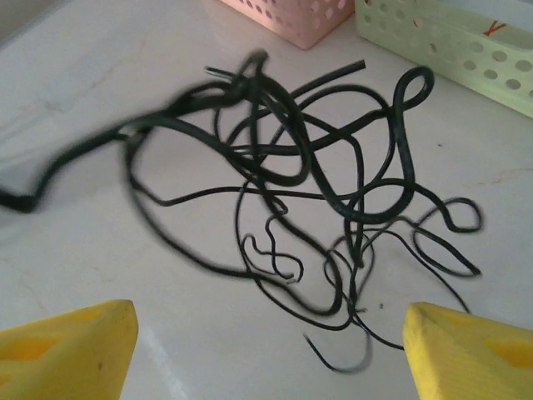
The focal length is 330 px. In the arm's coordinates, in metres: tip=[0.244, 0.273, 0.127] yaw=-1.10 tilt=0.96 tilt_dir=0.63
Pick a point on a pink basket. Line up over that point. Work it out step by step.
Pink basket: pixel (302, 21)
Going straight down, the gripper lands at: (311, 343)
Error right in the image: about 0.011 m (measured parallel to the ground, though from here the point appears left of the landing spot)
Error up in the image: about 0.240 m
Image right, in the arm's axes = (cos(yaw), sin(yaw)) = (cos(-1.10), sin(-1.10)) = (0.454, -0.891)
Image up, in the arm's axes = (-sin(yaw), cos(yaw)) = (0.891, 0.454)
Move = error right * image right + error up * image up = 0.011 * (0.454, -0.891) + 0.240 * (0.891, 0.454) = (0.219, 0.099) m
Target = tip + move = (0.244, 0.273) + (0.219, 0.099) = (0.463, 0.372) m
Length of the move = sqrt(0.219^2 + 0.099^2) = 0.240 m
Already lined up (within 0.02 m)? 0.240 >= 0.02, so no
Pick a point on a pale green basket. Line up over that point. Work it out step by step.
Pale green basket: pixel (484, 53)
Going straight down, the gripper lands at: (311, 343)
Error right in the image: about 0.122 m
Error up in the image: about 0.163 m
Image right, in the arm's axes = (cos(yaw), sin(yaw)) = (cos(-1.10), sin(-1.10)) = (0.454, -0.891)
Image up, in the arm's axes = (-sin(yaw), cos(yaw)) = (0.891, 0.454)
Move = error right * image right + error up * image up = 0.122 * (0.454, -0.891) + 0.163 * (0.891, 0.454) = (0.201, -0.035) m
Target = tip + move = (0.244, 0.273) + (0.201, -0.035) = (0.445, 0.238) m
Length of the move = sqrt(0.201^2 + (-0.035)^2) = 0.204 m
Already lined up (within 0.02 m)? 0.204 >= 0.02, so no
